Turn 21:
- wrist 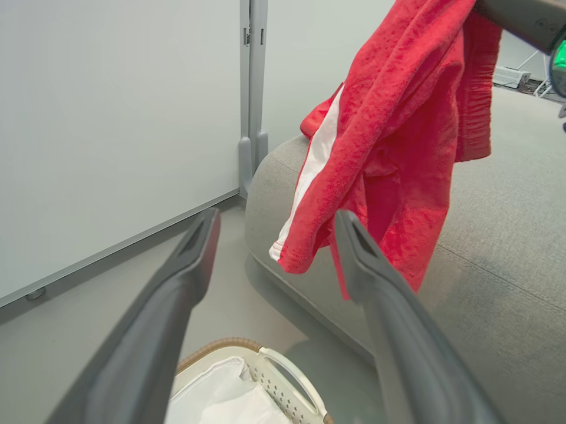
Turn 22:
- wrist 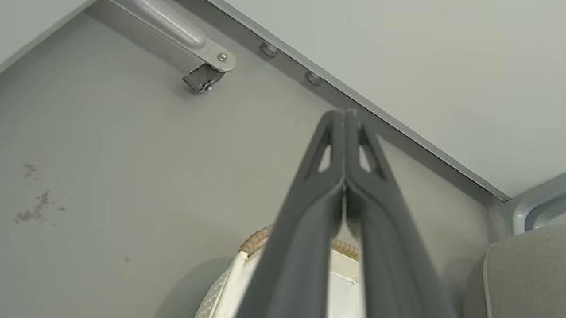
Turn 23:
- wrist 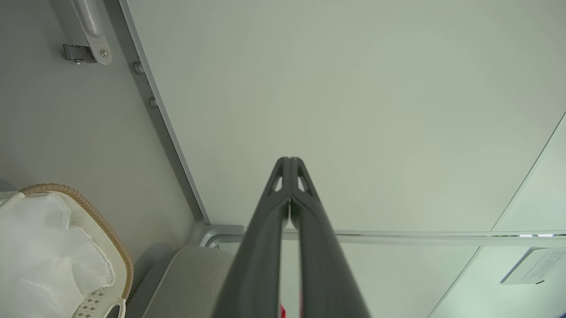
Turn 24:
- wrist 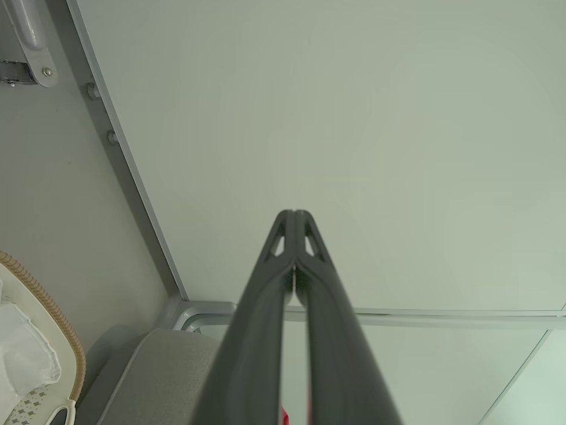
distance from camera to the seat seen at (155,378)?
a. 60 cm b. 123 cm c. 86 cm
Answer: a. 60 cm
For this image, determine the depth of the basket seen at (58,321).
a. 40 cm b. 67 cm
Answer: a. 40 cm
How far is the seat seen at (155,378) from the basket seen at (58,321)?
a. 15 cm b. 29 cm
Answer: b. 29 cm
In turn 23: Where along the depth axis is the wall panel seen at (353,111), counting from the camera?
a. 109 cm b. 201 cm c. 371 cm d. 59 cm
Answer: d. 59 cm
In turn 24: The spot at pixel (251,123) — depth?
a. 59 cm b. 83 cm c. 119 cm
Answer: a. 59 cm
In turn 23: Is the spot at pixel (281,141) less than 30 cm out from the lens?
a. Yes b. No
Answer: b. No
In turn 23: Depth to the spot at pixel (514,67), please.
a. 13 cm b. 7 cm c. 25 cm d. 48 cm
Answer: d. 48 cm
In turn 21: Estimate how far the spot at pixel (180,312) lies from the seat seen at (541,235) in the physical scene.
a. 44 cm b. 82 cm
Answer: a. 44 cm
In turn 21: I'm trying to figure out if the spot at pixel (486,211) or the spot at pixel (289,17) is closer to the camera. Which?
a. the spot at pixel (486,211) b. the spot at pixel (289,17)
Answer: a. the spot at pixel (486,211)
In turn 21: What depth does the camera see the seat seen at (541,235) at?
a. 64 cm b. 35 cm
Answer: b. 35 cm
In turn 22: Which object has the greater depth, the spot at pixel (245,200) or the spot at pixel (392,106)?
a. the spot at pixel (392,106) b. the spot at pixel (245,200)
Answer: a. the spot at pixel (392,106)
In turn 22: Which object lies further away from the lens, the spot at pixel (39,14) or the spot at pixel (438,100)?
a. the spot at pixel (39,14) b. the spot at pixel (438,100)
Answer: b. the spot at pixel (438,100)
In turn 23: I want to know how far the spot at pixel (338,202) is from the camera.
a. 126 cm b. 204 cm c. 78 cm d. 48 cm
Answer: c. 78 cm
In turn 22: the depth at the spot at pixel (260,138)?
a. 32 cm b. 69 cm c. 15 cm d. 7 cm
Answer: b. 69 cm
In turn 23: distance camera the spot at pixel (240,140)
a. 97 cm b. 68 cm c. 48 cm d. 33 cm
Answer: b. 68 cm
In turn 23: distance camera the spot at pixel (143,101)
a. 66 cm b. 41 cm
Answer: a. 66 cm
